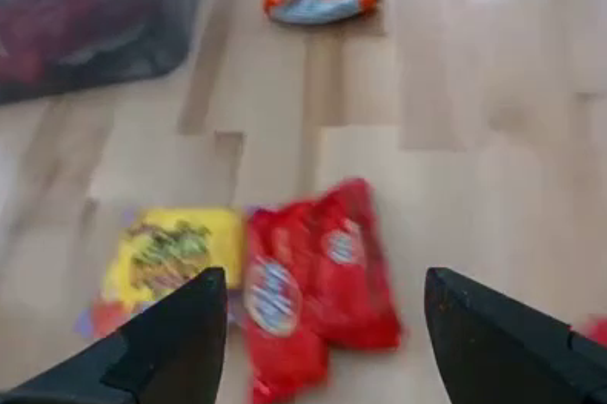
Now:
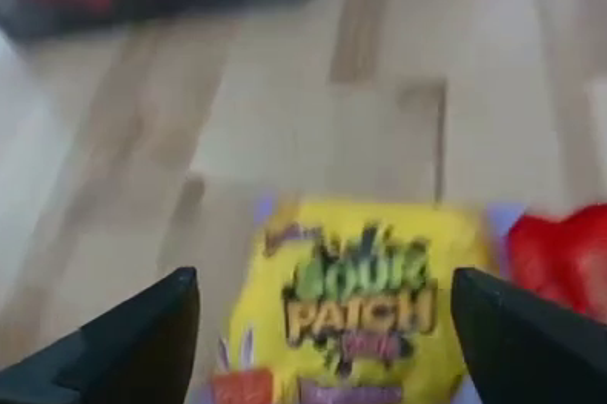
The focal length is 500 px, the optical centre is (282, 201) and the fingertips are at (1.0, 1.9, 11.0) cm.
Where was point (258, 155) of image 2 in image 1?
[130, 183]
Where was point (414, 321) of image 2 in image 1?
[195, 270]
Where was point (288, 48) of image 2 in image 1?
[153, 111]
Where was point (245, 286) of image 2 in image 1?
[114, 259]
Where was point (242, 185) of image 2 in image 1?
[119, 202]
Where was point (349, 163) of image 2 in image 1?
[183, 185]
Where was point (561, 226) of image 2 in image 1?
[277, 215]
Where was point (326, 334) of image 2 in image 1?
[153, 280]
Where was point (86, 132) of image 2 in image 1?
[23, 172]
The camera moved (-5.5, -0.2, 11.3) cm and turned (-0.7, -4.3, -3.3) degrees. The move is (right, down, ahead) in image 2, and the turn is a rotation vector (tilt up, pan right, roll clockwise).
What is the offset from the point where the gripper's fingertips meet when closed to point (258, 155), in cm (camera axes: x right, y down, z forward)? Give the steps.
Same point in image 1: (130, 183)
Lens distortion: small
Corrected for the turn = (130, 183) rotated by (0.7, 4.3, 3.3) degrees = (171, 170)
Shift in x = 171 − 258 = -87 px
Pixels from centre = 171 − 282 = -111 px
Depth = (focal length × move right − pixels from centre × move ahead) ÷ shift = (500 × (-5.5) − (-111) × 11.3) ÷ (-87) = (-2750 − (-1254.3)) ÷ (-87) = -1495.7 ÷ (-87) = 17.2 cm
Right of the camera = (x − centre x) × depth ÷ focal length = (258 − 282) × 17.2 ÷ 500 = -0.8 cm
Down from the camera = (y − centre y) × depth ÷ focal length = (155 − 201) × 17.2 ÷ 500 = -1.6 cm
Offset = (right, down, depth) − fingertips = (-0.8, -1.6, 17.2) − (1.0, 1.9, 11.0) = (-1.8, -3.5, 6.2) cm
Is that point where the fingertips would close? no
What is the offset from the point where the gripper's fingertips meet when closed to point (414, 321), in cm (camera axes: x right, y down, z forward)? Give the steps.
Same point in image 1: (195, 270)
Lens distortion: small
Corrected for the turn = (195, 270) rotated by (0.7, 4.3, 3.3) degrees = (230, 259)
Shift in x = 230 − 414 = -184 px
Pixels from centre = 230 − 282 = -52 px
Depth = (focal length × move right − pixels from centre × move ahead) ÷ shift = (500 × (-5.5) − (-52) × 11.3) ÷ (-184) = (-2750 − (-587.6)) ÷ (-184) = -2162.4 ÷ (-184) = 11.8 cm
Right of the camera = (x − centre x) × depth ÷ focal length = (414 − 282) × 11.8 ÷ 500 = 3.1 cm
Down from the camera = (y − centre y) × depth ÷ focal length = (321 − 201) × 11.8 ÷ 500 = 2.8 cm
Offset = (right, down, depth) − fingertips = (3.1, 2.8, 11.8) − (1.0, 1.9, 11.0) = (2.1, 0.9, 0.8) cm
Is that point where the fingertips would close? maybe
